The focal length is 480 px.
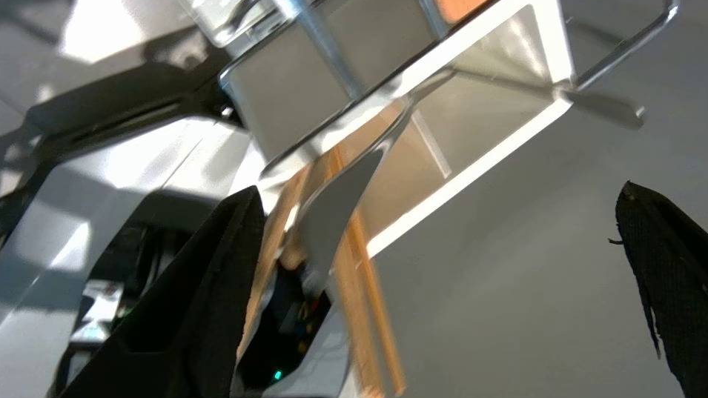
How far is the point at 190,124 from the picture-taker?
0.55 meters

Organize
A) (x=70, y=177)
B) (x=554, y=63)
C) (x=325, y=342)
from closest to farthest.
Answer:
(x=554, y=63) < (x=70, y=177) < (x=325, y=342)

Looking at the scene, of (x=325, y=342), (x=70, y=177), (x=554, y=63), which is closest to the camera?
(x=554, y=63)

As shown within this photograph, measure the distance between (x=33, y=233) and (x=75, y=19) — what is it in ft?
0.94

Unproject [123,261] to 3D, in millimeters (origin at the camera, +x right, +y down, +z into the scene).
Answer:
(-286, 80, 629)

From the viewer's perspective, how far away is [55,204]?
53.5cm

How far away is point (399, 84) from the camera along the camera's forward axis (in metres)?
0.22

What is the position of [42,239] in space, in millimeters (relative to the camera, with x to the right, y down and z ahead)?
(-329, 44, 544)

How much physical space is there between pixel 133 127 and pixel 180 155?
5.2 cm

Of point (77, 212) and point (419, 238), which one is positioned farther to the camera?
point (77, 212)

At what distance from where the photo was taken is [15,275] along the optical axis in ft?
1.81

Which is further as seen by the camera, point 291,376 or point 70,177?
point 291,376

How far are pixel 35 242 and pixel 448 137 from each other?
487 millimetres

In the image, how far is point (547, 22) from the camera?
8.58 inches

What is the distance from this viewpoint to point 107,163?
0.53 meters

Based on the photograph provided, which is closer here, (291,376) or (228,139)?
(228,139)

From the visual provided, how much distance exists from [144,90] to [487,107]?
0.59 metres

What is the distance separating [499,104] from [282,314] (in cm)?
60.9

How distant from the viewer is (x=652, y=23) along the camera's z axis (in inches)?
9.88

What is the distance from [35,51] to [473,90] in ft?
2.04

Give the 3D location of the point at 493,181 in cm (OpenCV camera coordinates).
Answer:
(8.4, -1.1, 28.4)

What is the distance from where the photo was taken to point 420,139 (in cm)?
26.7

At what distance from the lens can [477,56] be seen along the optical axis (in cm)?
26.4
